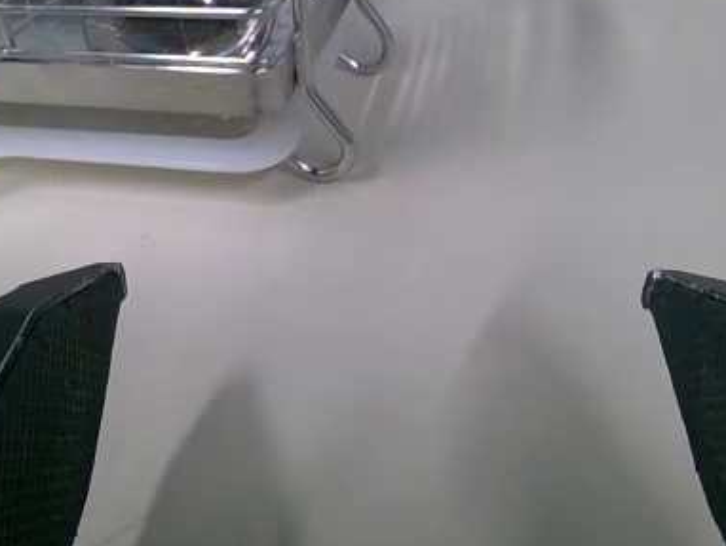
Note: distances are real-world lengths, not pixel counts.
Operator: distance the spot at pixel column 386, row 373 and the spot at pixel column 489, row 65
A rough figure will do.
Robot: I get 12 centimeters.
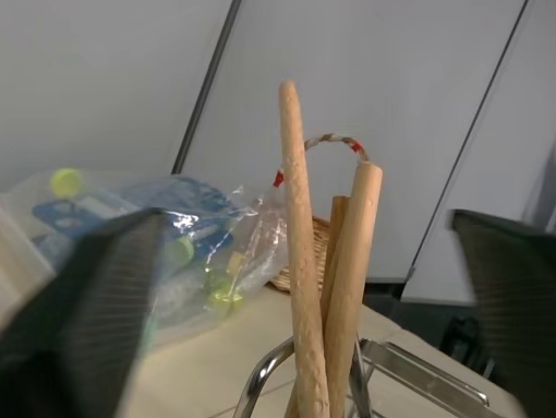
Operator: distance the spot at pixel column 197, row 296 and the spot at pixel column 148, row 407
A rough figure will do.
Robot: I get 13 centimeters.
